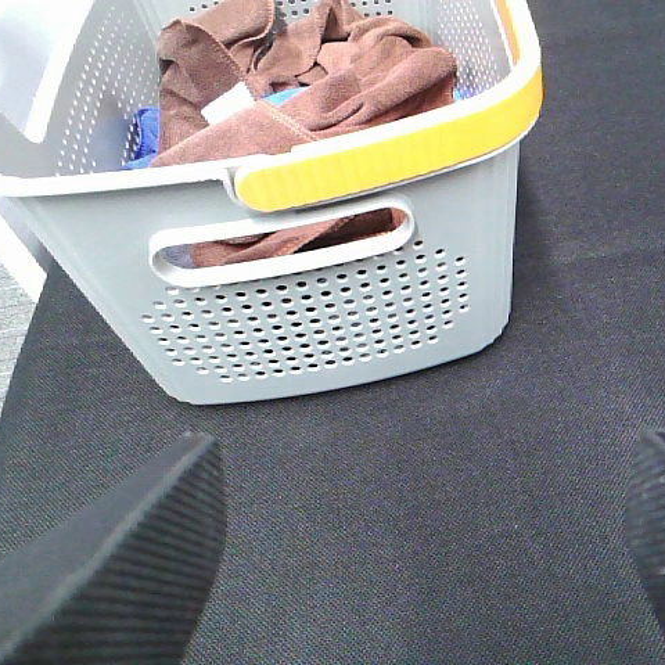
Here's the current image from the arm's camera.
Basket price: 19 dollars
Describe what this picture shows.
A light grey perforated basket with a yellow handle holds brown and blue cloths on a black fabric surface, with dark gripper fingers at the bottom edges.
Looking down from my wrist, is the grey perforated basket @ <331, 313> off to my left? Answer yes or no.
yes
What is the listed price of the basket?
19 dollars
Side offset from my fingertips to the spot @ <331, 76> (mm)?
left by 55 mm
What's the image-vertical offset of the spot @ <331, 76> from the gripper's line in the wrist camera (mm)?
up by 51 mm
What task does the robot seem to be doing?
Handling cloths in a basket
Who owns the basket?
I can't tell from the photo who owns it.
